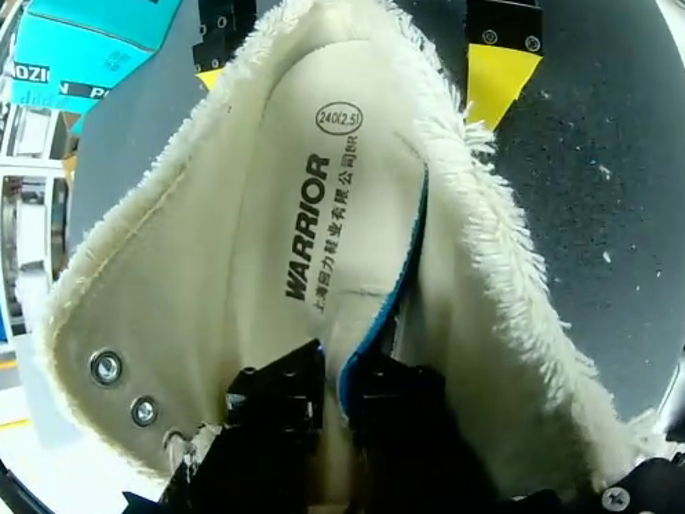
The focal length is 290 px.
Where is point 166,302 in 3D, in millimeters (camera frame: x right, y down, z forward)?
(-48, 13, 69)

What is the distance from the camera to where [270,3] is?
0.12 meters

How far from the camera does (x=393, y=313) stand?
0.09m

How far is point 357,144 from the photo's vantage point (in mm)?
94

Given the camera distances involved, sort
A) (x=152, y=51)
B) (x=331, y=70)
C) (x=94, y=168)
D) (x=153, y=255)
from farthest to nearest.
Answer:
(x=94, y=168)
(x=152, y=51)
(x=331, y=70)
(x=153, y=255)

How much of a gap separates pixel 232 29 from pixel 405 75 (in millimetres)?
62

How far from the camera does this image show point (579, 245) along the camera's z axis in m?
0.08

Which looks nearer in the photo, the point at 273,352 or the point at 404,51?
the point at 404,51

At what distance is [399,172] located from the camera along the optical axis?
0.09 meters

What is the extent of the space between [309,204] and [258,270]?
0.03 meters

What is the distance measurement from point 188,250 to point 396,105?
0.08 meters

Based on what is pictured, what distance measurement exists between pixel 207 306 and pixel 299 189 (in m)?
0.05

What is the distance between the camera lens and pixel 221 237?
0.09 metres

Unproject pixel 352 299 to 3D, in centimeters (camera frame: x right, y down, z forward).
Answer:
(0.3, 1.5, 10.0)

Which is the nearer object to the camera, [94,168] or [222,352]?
[222,352]

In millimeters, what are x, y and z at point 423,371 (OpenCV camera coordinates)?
(24, 34, 79)

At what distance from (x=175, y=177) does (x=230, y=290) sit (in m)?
0.05

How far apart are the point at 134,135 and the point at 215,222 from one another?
8.04 inches

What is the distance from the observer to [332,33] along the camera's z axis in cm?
8.3

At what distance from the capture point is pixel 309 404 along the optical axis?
2.70 inches

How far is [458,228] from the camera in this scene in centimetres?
6.4

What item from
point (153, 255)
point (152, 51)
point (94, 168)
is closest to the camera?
point (153, 255)

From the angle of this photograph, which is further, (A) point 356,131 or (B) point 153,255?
(A) point 356,131
